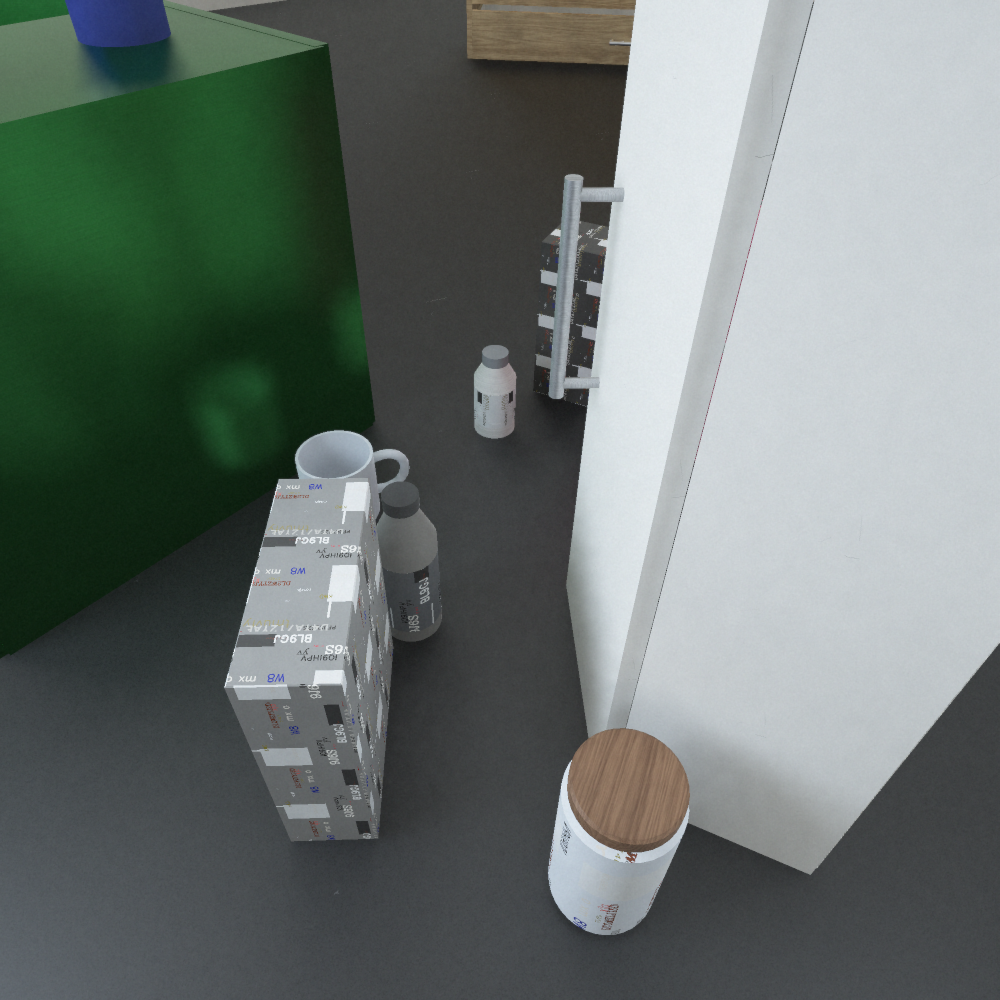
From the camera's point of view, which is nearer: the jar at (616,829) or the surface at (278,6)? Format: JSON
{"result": "jar at (616,829)"}
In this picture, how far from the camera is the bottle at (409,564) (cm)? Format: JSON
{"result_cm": 61.6}
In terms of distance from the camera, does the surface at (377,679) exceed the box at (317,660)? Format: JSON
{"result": true}
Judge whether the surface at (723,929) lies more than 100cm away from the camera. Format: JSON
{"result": false}
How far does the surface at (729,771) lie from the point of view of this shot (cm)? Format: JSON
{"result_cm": 50.6}
